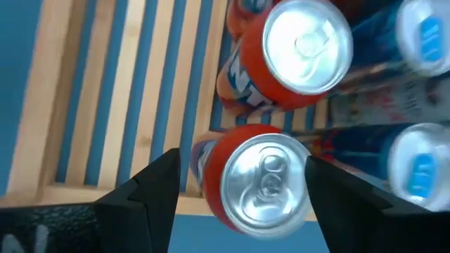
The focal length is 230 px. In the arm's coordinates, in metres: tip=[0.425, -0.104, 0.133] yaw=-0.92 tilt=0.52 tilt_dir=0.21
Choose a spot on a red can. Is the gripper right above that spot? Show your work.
Red can: at (261, 180)
Spot straight below the gripper: (249, 165)
Gap right in the image ≈ 0.005 m
Gap up in the image ≈ -0.007 m
Image right, in the arm's axes = (cos(yaw), sin(yaw)) = (cos(-0.92), sin(-0.92)) = (0.606, -0.796)
Image up, in the arm's axes = (-sin(yaw), cos(yaw)) = (0.796, 0.606)
Move = gap right × image right + gap up × image up = 0.005 × (0.606, -0.796) + (-0.007) × (0.796, 0.606) = (-0.003, -0.008) m
Target = tip + move = (0.425, -0.104) + (-0.003, -0.008) = (0.422, -0.112) m
Length of the move = √((-0.003)² + (-0.008)²) = 0.009 m
Lined up (within 0.02 m)? 0.009 < 0.02, so yes
